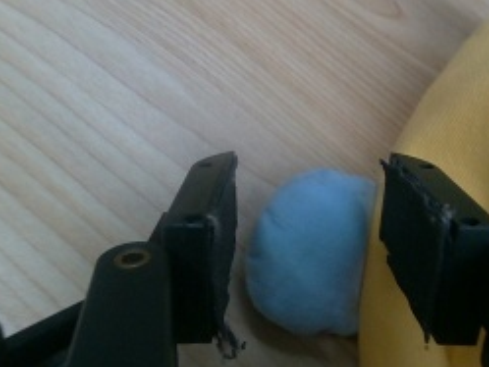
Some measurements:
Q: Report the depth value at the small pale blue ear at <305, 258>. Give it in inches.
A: About 4.1 inches.
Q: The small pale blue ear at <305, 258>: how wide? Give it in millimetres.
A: About 27 millimetres.
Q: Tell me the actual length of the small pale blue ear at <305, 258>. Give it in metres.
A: About 0.042 metres.
